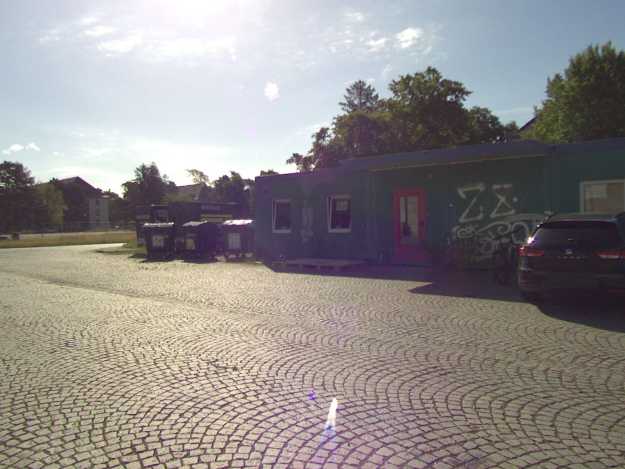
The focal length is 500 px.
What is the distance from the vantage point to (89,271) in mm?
16726

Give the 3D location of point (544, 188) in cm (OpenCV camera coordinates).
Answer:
(551, -106, 1242)

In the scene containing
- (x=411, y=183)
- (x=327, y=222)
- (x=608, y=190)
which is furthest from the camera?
(x=327, y=222)

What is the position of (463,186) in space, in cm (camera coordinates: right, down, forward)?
(396, -124, 1358)

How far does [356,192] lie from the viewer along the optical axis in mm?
15602

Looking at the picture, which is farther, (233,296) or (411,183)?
(411,183)

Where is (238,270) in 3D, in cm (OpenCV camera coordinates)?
(-230, 108, 1537)

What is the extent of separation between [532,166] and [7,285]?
13802 mm

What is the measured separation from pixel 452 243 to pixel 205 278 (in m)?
6.68

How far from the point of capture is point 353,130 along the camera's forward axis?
4040 cm

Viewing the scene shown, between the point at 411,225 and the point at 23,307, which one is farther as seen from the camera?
the point at 411,225

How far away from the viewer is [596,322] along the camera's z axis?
7.15 meters

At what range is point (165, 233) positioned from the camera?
20.5 meters

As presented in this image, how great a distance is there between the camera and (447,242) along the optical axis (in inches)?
508

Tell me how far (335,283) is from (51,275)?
399 inches

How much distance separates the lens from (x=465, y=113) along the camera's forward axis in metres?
40.9

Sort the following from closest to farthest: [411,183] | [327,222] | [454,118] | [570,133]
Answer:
[411,183]
[327,222]
[570,133]
[454,118]

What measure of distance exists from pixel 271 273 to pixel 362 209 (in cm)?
344

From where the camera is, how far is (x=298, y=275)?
534 inches

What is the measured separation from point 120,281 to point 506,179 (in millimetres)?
10485

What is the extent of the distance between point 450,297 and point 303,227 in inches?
321

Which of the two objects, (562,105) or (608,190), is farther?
(562,105)

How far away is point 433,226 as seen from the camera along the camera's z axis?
14.2 meters
